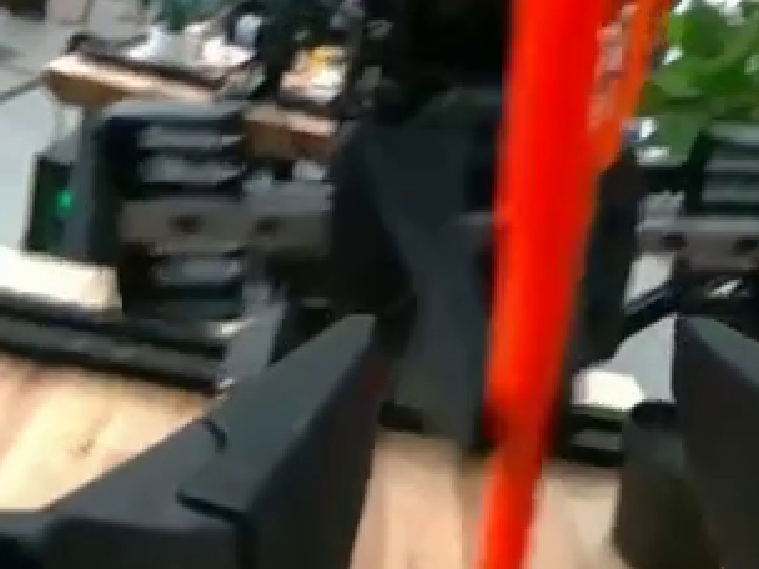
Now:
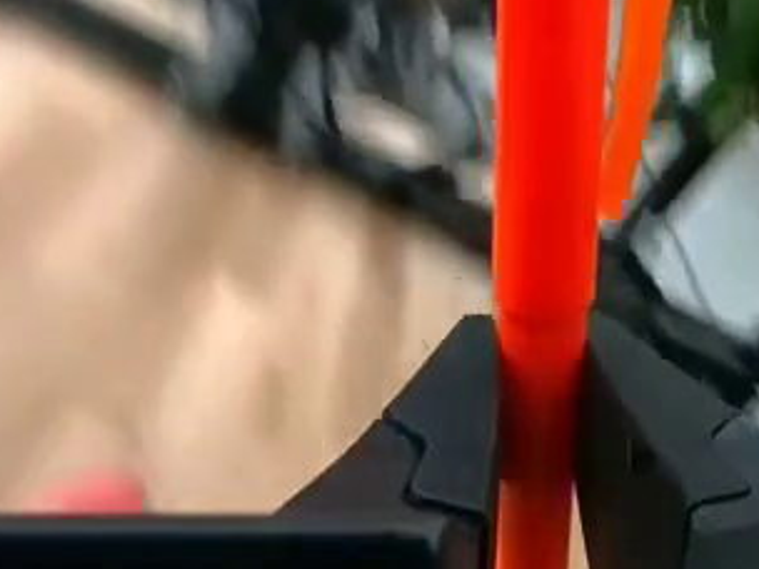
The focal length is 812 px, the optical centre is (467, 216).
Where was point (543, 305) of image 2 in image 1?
moved
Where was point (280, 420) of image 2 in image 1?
out of view
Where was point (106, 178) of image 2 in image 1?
hidden
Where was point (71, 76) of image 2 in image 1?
[114, 415]
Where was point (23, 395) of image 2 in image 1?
out of view
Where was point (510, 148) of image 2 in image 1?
moved
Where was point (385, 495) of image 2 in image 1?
on the gripper
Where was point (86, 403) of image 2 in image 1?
out of view
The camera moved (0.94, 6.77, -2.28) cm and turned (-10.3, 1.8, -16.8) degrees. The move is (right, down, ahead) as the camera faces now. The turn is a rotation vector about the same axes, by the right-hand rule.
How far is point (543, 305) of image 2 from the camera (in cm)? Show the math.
Same point in image 1: it moved, so can't triangulate
Depth ≈ 9.0 cm
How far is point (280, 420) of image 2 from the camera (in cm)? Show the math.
Same point in image 1: out of view, so can't triangulate
Depth ≈ 48.4 cm
